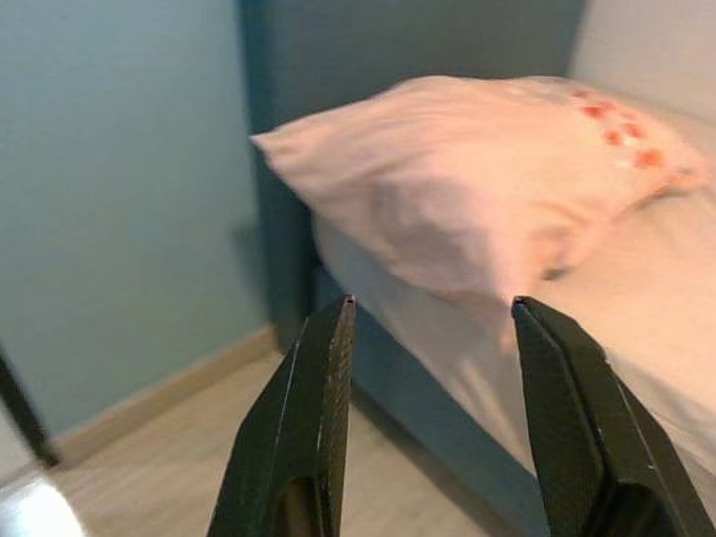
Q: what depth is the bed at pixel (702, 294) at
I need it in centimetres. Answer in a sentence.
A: The bed at pixel (702, 294) appears at a camera distance of 61.5 cm.
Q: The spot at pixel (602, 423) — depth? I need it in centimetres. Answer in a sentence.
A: Looking through the camera, the spot at pixel (602, 423) is about 7.3 cm away.
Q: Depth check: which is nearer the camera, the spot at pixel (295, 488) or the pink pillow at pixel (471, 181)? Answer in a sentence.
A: Between the spot at pixel (295, 488) and the pink pillow at pixel (471, 181), the lens is nearest to the spot at pixel (295, 488).
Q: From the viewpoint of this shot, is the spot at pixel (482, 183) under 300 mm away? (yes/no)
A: no
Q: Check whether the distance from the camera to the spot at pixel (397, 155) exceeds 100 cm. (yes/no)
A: no
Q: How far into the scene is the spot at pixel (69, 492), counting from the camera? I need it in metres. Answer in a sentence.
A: The distance between the lens and the spot at pixel (69, 492) is 0.915 m.
